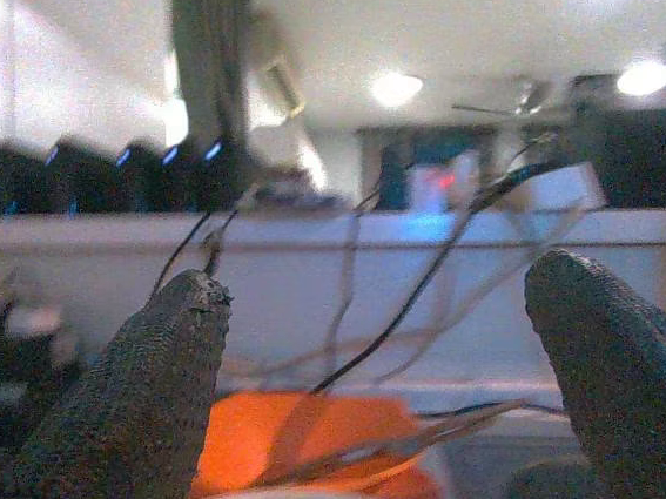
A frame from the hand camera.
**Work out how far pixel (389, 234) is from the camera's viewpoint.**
51.7 centimetres

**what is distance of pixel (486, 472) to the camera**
40.4 centimetres

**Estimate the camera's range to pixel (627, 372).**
6.8 centimetres

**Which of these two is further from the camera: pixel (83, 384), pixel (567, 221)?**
pixel (567, 221)

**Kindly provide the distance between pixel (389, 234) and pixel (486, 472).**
25.0 centimetres

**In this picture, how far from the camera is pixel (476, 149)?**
55.8 centimetres

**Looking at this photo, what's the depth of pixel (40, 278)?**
59.4 centimetres

